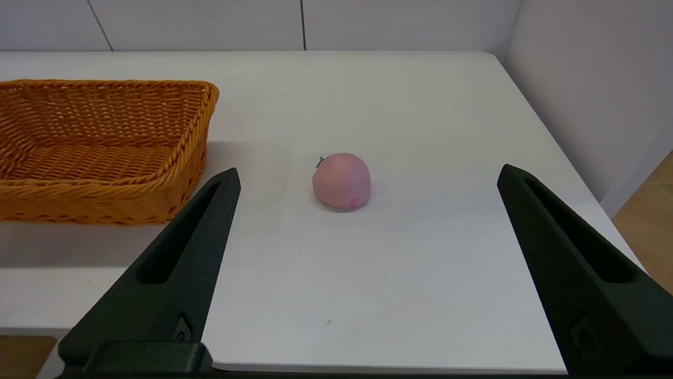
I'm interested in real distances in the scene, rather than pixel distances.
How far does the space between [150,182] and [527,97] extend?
0.564m

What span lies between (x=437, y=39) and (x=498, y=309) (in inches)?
20.92

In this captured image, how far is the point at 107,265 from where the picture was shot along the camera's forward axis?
30.3 centimetres

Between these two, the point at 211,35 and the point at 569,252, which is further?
the point at 211,35

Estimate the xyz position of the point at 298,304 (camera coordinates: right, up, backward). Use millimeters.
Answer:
(-31, -91, -273)

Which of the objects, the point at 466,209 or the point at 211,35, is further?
the point at 211,35

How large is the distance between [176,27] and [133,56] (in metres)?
0.105

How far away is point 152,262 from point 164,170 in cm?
23.9

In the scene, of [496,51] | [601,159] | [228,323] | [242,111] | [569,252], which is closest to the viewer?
[569,252]

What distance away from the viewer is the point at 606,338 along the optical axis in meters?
0.072

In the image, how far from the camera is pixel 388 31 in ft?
2.063

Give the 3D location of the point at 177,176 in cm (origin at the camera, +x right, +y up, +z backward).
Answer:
(-14.1, 1.3, -29.8)

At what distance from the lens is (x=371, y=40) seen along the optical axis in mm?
642

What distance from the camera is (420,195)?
1.183 feet

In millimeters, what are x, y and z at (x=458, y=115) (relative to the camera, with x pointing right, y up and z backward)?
(170, 107, -475)

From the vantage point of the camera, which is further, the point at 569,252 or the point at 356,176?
the point at 356,176

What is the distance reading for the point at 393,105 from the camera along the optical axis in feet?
1.633

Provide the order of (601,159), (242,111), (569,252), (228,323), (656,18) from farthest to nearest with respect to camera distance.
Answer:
(242,111) > (601,159) > (656,18) > (228,323) > (569,252)

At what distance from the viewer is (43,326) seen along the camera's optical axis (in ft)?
0.864

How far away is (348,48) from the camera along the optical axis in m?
0.654

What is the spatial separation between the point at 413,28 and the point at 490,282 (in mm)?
506

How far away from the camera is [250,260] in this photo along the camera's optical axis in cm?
30.3

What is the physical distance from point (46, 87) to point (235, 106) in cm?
22.1
